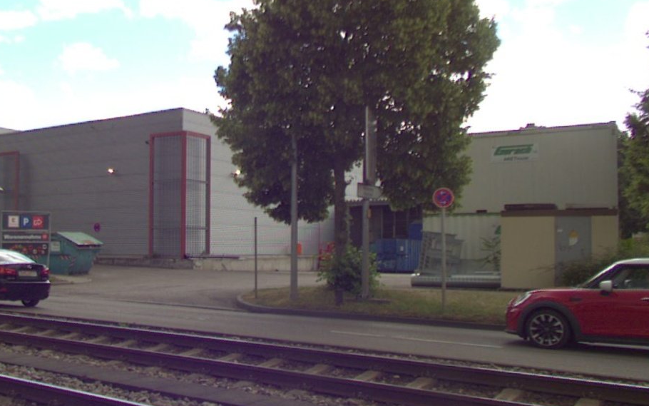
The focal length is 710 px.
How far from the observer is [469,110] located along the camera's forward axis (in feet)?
62.1

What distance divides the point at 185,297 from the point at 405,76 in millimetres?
8883

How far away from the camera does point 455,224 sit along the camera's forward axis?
26734 millimetres

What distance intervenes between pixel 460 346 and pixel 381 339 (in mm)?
1278

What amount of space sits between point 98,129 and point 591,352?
39.7 metres

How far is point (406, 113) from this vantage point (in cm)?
1799

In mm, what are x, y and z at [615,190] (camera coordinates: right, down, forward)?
(9038, -364, 25152)

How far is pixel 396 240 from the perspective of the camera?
174 feet

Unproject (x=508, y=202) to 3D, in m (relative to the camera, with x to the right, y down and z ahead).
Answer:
(6.09, 0.00, 26.22)

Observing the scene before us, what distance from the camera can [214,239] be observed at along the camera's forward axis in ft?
148

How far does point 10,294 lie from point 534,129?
1836cm

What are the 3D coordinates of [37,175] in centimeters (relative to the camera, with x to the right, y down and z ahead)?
(-2033, -196, 4808)

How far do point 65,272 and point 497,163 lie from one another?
645 inches

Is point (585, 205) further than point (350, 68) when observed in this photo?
Yes

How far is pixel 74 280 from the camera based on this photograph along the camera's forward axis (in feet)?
50.0

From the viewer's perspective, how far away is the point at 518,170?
26182 mm

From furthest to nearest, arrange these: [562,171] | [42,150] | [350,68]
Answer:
[42,150] > [562,171] > [350,68]

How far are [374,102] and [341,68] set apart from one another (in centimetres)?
118

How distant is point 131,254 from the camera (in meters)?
43.6

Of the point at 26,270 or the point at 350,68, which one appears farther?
the point at 350,68

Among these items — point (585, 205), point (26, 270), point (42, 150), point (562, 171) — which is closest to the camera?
point (26, 270)

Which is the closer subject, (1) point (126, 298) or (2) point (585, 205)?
(1) point (126, 298)

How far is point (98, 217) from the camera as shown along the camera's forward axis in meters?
45.1
